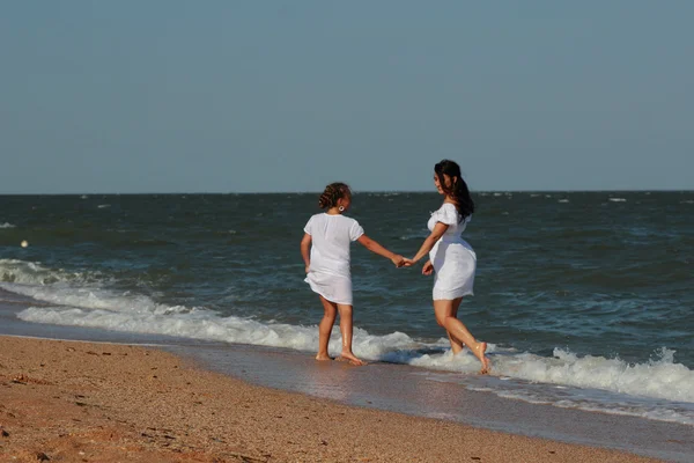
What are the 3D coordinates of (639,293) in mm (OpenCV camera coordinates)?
(4588, 972, 29969)

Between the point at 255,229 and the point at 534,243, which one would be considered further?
the point at 255,229

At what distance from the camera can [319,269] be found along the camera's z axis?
17281 millimetres

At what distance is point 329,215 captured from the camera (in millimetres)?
17047

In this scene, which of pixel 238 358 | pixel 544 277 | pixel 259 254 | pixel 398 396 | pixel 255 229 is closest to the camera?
pixel 398 396

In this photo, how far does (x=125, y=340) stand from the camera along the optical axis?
65.6ft

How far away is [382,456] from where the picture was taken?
9.84 m

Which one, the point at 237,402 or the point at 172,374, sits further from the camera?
the point at 172,374

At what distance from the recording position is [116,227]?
77.0 m

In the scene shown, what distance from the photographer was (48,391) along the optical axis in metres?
12.0

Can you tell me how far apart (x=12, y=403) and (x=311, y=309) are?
16038mm

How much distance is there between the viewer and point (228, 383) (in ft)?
46.9

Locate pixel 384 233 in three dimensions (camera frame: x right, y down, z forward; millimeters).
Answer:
(1365, 63, 69250)

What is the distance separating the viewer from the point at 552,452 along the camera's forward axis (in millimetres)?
10570

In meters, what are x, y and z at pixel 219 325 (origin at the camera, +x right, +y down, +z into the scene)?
(-1.47, 1.09, 21.98)

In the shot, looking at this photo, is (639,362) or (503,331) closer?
(639,362)

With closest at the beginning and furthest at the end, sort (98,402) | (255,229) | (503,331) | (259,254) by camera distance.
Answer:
(98,402) → (503,331) → (259,254) → (255,229)

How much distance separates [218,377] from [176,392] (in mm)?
1882

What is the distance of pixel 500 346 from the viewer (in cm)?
2028

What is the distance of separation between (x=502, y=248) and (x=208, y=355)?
3101 cm

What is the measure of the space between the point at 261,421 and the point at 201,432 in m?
1.01

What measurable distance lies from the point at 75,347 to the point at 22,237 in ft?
153

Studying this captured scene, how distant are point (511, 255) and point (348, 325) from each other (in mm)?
26911
